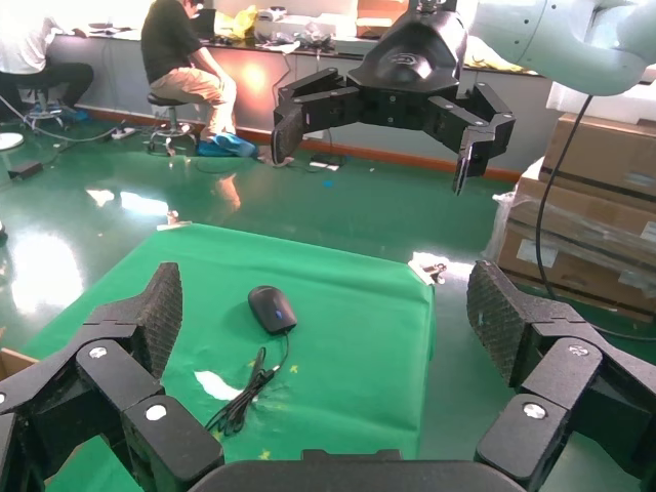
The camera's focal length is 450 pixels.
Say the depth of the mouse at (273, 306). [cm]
roughly 72.0 centimetres
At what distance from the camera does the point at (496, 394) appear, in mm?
roughly 1639 millimetres
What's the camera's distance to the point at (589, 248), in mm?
roughly 1867 millimetres
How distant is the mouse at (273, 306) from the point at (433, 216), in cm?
roughly 210.6 centimetres
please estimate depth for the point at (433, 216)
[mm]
roughly 2686 millimetres
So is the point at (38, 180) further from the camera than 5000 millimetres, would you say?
no
